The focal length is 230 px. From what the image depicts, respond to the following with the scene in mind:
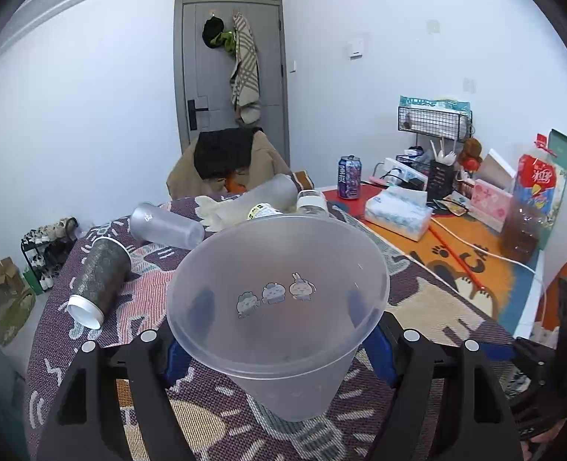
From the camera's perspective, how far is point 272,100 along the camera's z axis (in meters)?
1.641

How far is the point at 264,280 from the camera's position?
0.127m

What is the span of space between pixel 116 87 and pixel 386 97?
1736 mm

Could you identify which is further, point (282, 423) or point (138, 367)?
point (282, 423)

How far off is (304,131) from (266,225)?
168.8 cm

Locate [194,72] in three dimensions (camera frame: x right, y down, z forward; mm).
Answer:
(-643, -1153, 1285)

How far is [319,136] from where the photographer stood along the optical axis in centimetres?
147.0

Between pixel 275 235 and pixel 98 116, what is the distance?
1.835m

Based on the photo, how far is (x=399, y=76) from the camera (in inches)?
29.88

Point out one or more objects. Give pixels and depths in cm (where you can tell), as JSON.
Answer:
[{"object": "can", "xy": [348, 177], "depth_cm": 57.9}, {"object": "woven cloth", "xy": [428, 312], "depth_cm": 25.5}, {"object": "tall frosted plastic cup", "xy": [279, 309]}, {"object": "tissue box", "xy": [397, 212], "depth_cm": 43.2}, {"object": "dark paper cup", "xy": [97, 275], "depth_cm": 24.8}, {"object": "clear cup", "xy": [164, 227]}]

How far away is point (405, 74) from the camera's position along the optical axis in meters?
0.722

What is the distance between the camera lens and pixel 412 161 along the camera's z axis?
27.77 inches

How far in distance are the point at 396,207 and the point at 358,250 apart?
394 millimetres

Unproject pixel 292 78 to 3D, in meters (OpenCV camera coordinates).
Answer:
(0.075, -1.210, 1.526)

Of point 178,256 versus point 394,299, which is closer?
point 394,299

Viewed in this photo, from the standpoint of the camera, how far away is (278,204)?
0.475 metres

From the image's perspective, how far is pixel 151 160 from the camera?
144.4 centimetres

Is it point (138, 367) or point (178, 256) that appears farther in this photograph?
point (178, 256)
